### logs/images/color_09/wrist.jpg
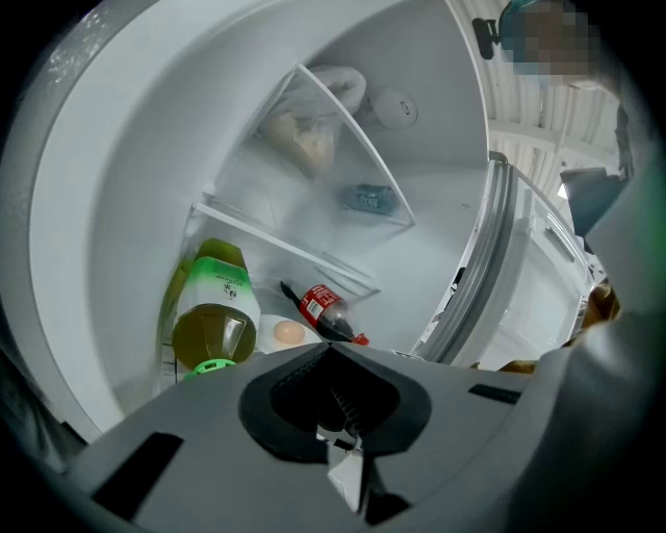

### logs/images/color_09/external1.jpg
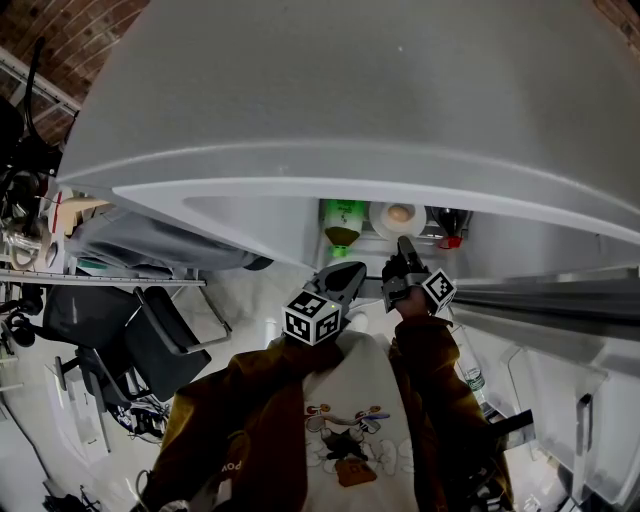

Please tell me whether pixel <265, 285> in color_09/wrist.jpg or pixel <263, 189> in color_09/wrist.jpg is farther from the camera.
Pixel <265, 285> in color_09/wrist.jpg

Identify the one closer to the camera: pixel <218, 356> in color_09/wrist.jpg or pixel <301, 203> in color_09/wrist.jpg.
Pixel <218, 356> in color_09/wrist.jpg

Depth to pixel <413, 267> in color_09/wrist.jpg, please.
14.1 inches

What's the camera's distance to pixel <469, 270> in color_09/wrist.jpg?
10.7 inches

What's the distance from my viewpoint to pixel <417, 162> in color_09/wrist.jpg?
15.9 inches

